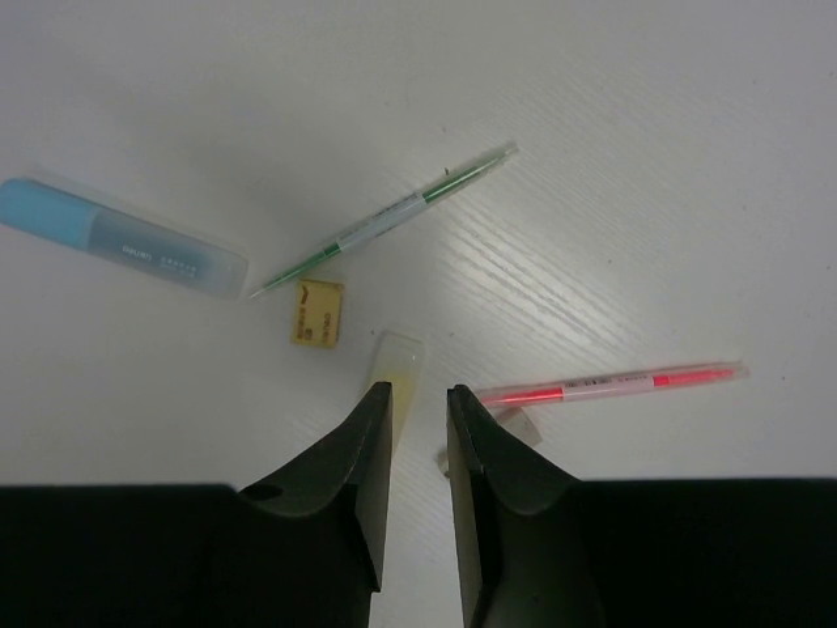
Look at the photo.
If the arm slides the thin pink pen at column 637, row 382 to the right in the image, does that move it away from or toward the thin green pen at column 408, row 208? away from
If the photo is cropped starting at the lower edge, would the blue marker at column 54, row 215 be removed before the thin pink pen at column 637, row 382? no
Where would the blue marker at column 54, row 215 land, bottom or top, once the image is given a quarter-turn counterclockwise? bottom
Going straight to the small yellow block at column 318, row 300 from the thin pink pen at column 637, row 382, does the wrist move toward the image's left or right side? left
If the small yellow block at column 318, row 300 were moved halfway toward the blue marker at column 54, row 215, would it then be left of the blue marker at column 54, row 215 in the camera's view? no
If this photo were flipped upside down, would the thin pink pen at column 637, row 382 appear below the blue marker at column 54, row 215? no
